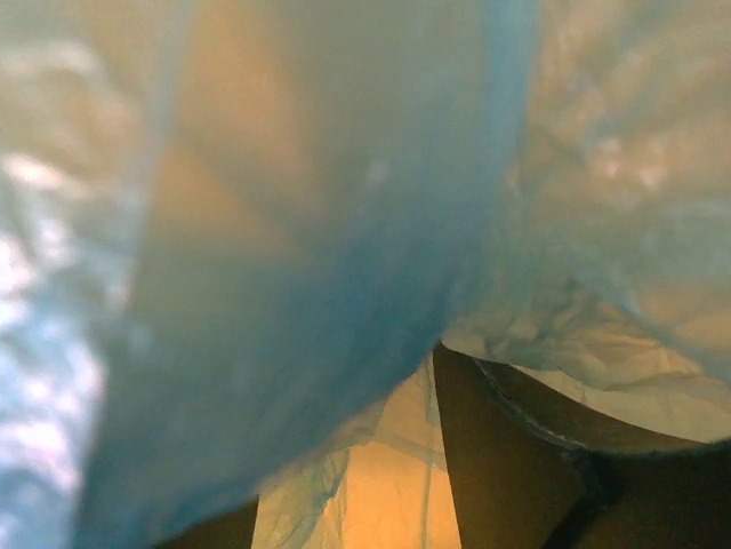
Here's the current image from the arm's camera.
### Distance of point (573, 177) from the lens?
153 millimetres

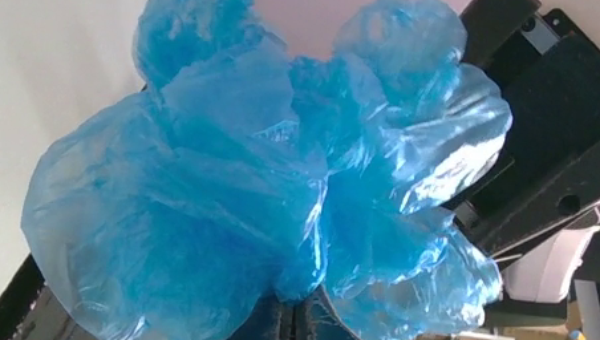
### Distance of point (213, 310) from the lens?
125 millimetres

